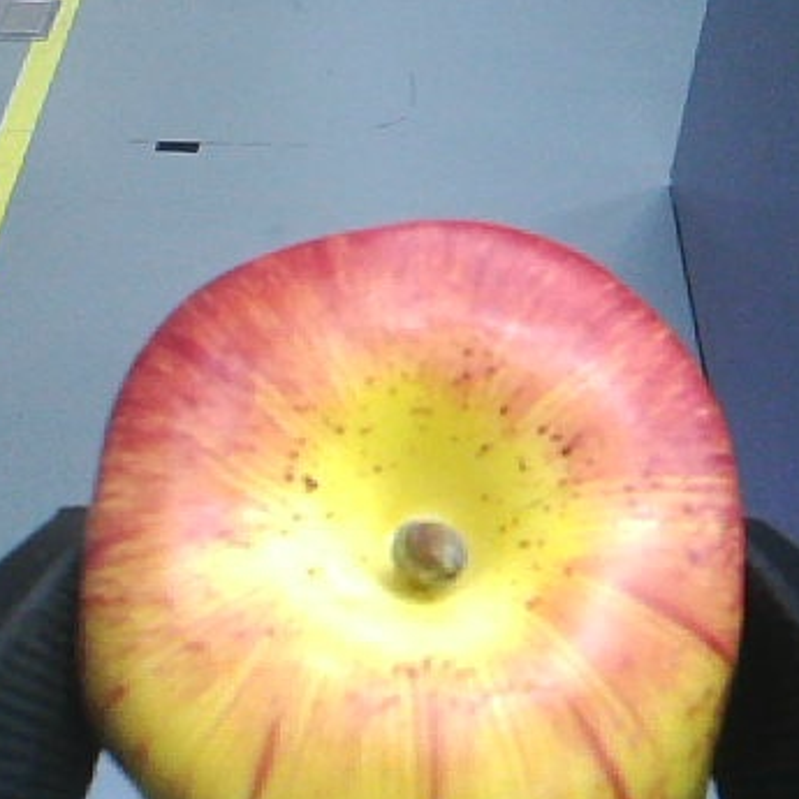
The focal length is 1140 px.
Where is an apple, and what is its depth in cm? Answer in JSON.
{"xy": [411, 598], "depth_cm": 11.3}
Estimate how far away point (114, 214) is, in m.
1.61
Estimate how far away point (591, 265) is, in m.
0.13
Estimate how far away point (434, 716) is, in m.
0.10
